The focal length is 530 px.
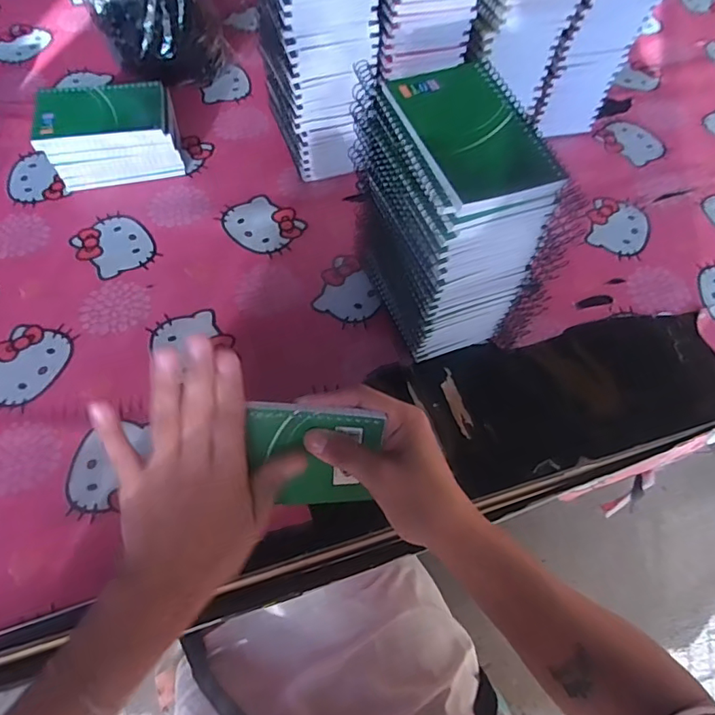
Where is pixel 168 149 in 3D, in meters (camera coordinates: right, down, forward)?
(-0.213, -0.234, 0.601)

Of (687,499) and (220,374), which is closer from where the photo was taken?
(220,374)

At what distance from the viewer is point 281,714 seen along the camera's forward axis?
50.6cm

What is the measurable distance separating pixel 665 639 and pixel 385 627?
1097 mm

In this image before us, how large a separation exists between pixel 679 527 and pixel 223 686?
4.229 feet

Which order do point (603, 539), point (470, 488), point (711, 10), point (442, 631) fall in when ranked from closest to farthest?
1. point (470, 488)
2. point (442, 631)
3. point (711, 10)
4. point (603, 539)

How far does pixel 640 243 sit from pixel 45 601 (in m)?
0.668

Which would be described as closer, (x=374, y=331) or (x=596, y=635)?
(x=596, y=635)

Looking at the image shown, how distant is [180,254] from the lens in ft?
1.868

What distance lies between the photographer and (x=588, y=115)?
2.195ft

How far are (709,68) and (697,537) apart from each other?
1127 mm

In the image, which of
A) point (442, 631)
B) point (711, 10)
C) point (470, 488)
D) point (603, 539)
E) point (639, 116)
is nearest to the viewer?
point (470, 488)

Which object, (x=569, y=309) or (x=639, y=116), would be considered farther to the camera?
(x=639, y=116)

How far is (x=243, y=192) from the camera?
621 mm

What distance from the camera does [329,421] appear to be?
35.9 centimetres

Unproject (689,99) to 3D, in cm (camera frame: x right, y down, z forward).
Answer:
(46.0, -35.7, 74.0)

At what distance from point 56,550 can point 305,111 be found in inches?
18.36

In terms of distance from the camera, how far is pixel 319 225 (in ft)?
1.955

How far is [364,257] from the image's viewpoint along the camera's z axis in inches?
21.90

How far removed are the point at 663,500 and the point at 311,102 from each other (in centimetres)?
137.4

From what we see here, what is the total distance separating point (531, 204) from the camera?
1.204ft

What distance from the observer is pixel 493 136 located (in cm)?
36.1

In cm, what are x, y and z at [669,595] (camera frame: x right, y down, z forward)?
(75.8, 57.8, 129.9)
